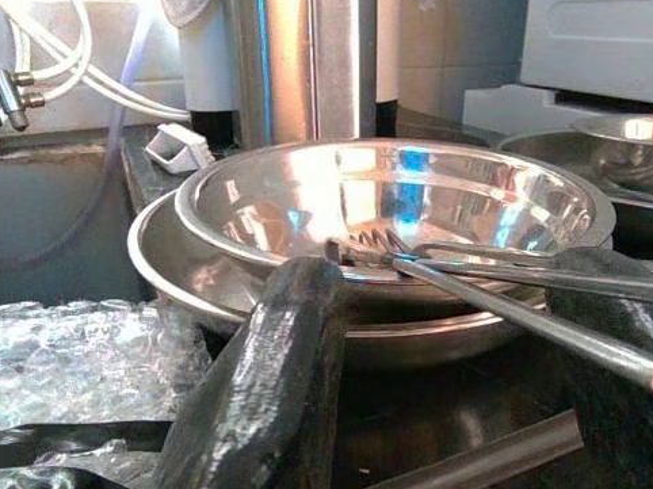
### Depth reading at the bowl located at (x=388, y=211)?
0.226 metres

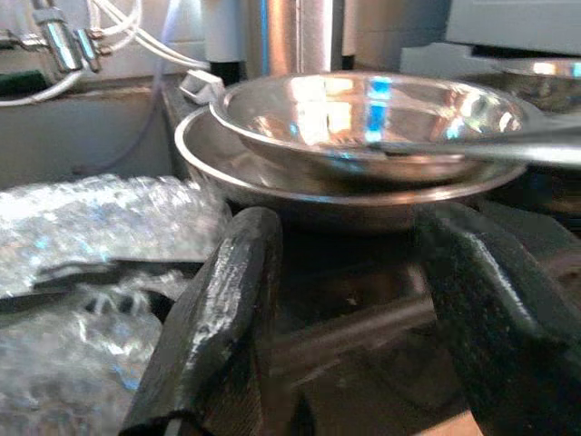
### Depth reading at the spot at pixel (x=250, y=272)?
0.065 metres

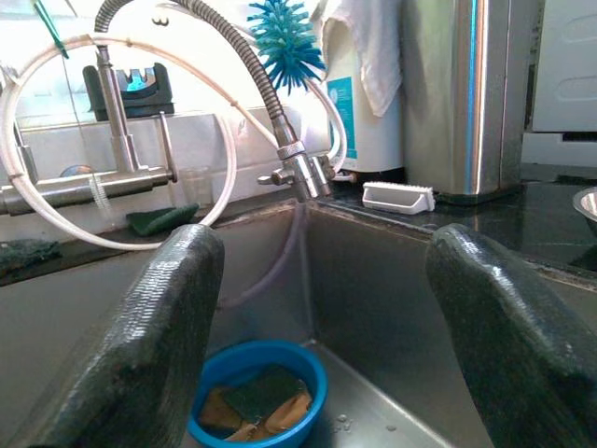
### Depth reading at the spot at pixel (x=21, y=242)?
0.368 metres

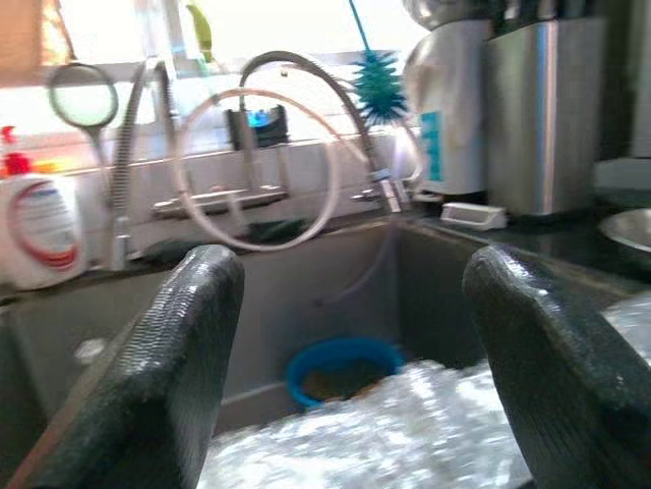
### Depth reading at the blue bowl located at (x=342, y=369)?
0.599 metres

